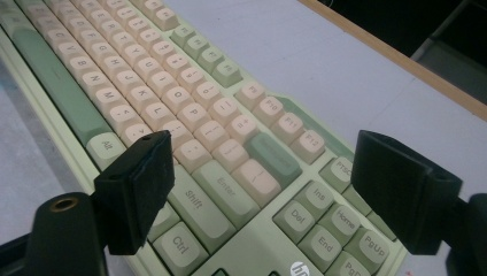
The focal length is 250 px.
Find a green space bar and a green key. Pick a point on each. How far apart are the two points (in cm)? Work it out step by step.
Green space bar: pixel (86, 123), depth ≈ 14.8 cm
Green key: pixel (268, 152), depth ≈ 15.7 cm
Gap across the image ≈ 11.1 cm
Depth gap = 15.7 − 14.8 = 0.9 cm
Straight-line distance = √(gap across the image² + depth gap²) = √(11.1² + 0.9²) = 11.1 cm
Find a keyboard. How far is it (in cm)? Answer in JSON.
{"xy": [122, 76], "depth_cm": 17.5}
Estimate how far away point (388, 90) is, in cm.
30.2
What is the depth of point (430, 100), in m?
0.309
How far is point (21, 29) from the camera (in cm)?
18.5
